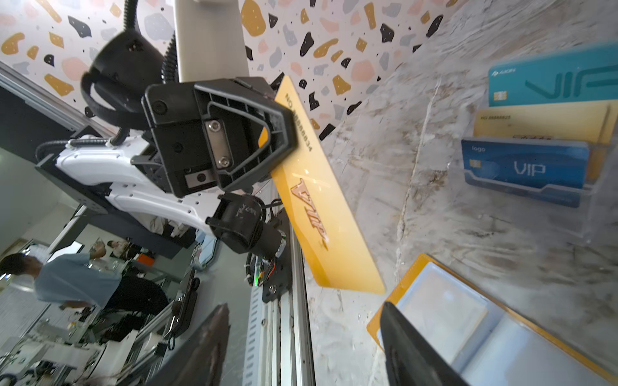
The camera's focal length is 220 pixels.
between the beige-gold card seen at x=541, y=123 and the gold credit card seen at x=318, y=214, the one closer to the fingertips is the gold credit card.
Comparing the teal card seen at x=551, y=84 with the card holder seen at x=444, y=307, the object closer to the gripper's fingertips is the card holder.
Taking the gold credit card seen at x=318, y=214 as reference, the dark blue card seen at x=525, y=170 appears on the right side in the photo.
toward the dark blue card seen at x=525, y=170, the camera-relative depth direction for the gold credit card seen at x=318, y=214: farther
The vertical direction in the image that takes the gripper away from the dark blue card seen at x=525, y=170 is down.
